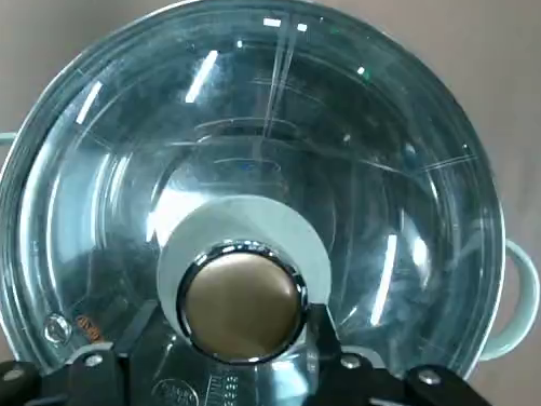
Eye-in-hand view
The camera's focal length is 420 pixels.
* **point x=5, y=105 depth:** 0.311 meters
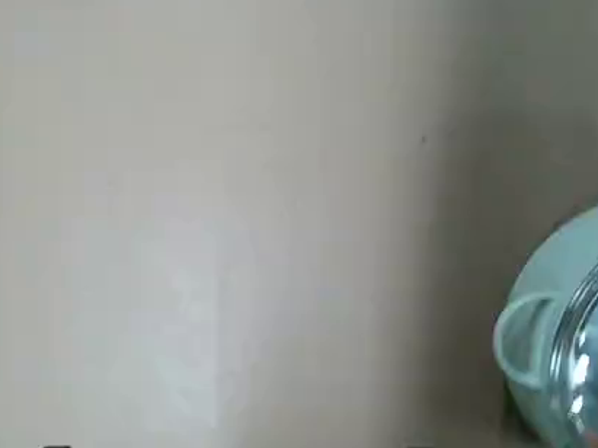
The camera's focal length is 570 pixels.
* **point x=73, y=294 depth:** 0.553 meters
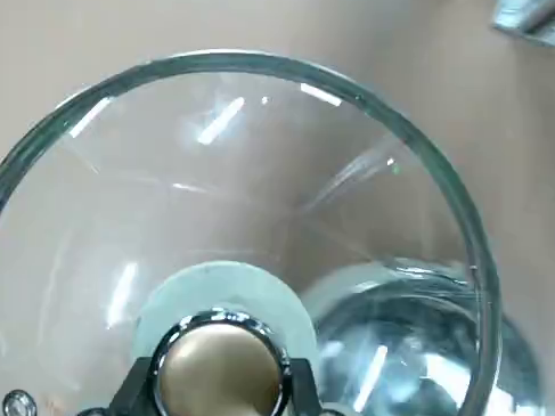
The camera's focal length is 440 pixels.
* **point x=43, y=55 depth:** 0.506 meters
